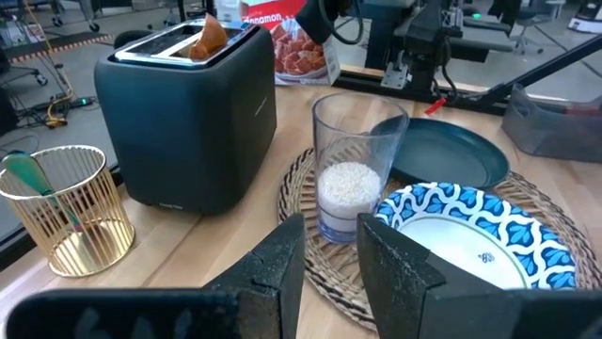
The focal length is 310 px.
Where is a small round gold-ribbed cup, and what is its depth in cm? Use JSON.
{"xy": [76, 222], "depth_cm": 27.2}
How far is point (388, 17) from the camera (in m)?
1.01
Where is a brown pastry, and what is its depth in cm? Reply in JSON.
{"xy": [212, 40], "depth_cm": 31.6}
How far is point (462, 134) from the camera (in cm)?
50.9
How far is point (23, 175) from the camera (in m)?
0.21
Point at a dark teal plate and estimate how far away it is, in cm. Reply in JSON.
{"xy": [446, 154], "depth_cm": 48.7}
